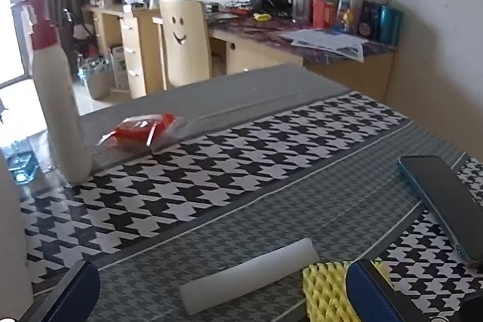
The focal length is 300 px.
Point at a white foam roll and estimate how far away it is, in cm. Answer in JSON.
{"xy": [249, 274], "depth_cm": 20.2}
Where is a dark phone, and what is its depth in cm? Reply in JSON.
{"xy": [450, 209], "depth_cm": 23.8}
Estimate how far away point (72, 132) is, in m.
0.265
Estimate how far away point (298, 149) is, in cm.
34.6
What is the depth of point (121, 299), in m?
0.195
